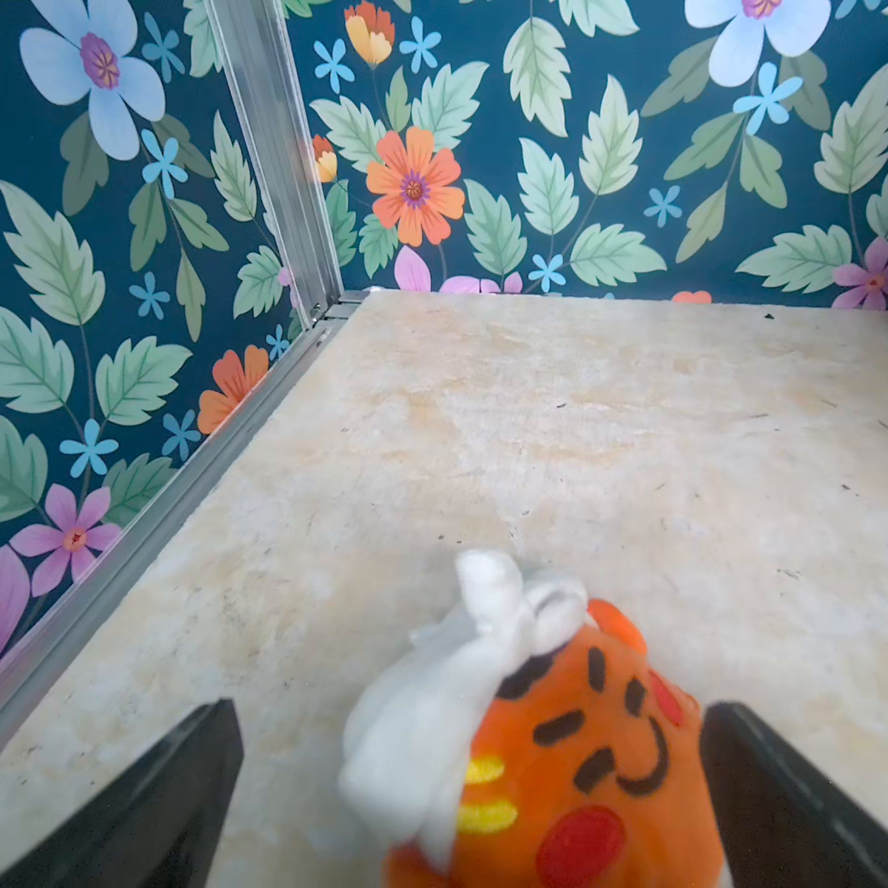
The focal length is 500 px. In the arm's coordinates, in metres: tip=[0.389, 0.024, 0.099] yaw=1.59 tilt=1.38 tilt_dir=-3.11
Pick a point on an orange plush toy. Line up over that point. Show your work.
Orange plush toy: at (576, 752)
Going straight down, the gripper lands at: (489, 797)
Offset right in the picture ≈ 0.022 m
Offset up in the picture ≈ 0.009 m
Picture right, in the arm's axes = (cos(yaw), sin(yaw)) = (cos(1.59), sin(1.59)) = (-0.019, 1.000)
Picture up, in the arm's axes = (-sin(yaw), cos(yaw)) = (-1.000, -0.019)
Move = offset right × picture right + offset up × picture up = 0.022 × (-0.019, 1.000) + 0.009 × (-1.000, -0.019) = (-0.009, 0.022) m
Target = tip + move = (0.389, 0.024) + (-0.009, 0.022) = (0.380, 0.046) m
Distance to move = √((-0.009)² + 0.022²) = 0.024 m
Lined up to begin with (within 0.02 m)? 0.024 ≥ 0.02, so no
